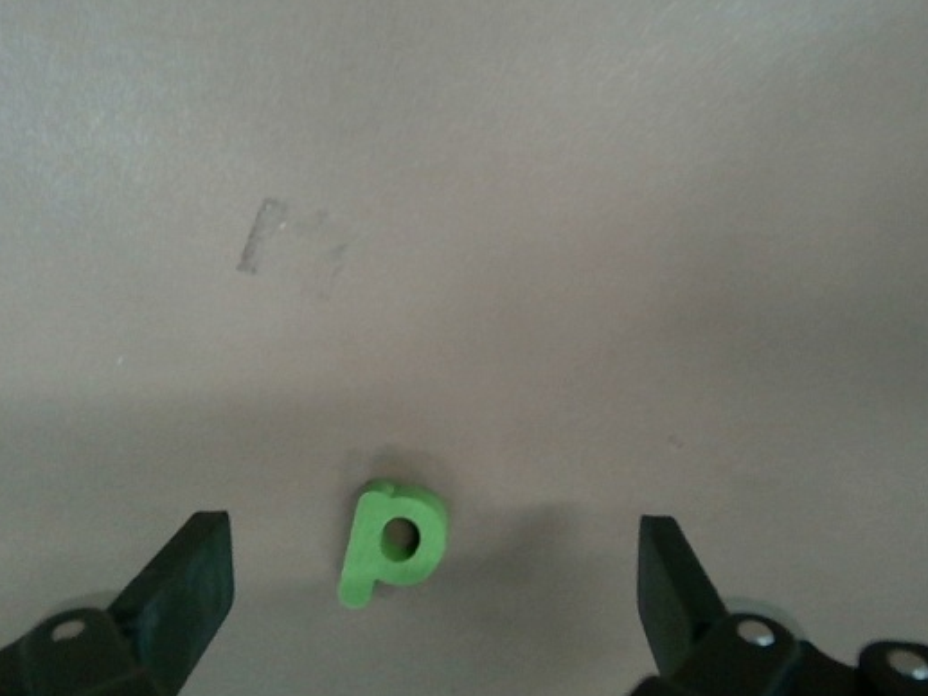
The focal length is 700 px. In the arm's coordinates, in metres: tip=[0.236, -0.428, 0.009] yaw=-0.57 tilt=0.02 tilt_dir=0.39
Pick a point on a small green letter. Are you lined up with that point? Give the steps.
Small green letter: pixel (389, 540)
Where the gripper would land: (436, 539)
Error right in the picture ≈ -0.013 m
Error up in the picture ≈ -0.002 m
Picture right, in the arm's axes = (cos(yaw), sin(yaw)) = (cos(-0.57), sin(-0.57)) = (0.842, -0.540)
Picture up, in the arm's axes = (-sin(yaw), cos(yaw)) = (0.540, 0.842)
Move = error right × picture right + error up × picture up = -0.013 × (0.842, -0.540) + (-0.002) × (0.540, 0.842) = (-0.012, 0.005) m
Goal = tip + move = (0.236, -0.428) + (-0.012, 0.005) = (0.224, -0.423) m
Length of the move = √((-0.012)² + 0.005²) = 0.013 m
Lined up (within 0.02 m)? 0.013 < 0.02, so yes
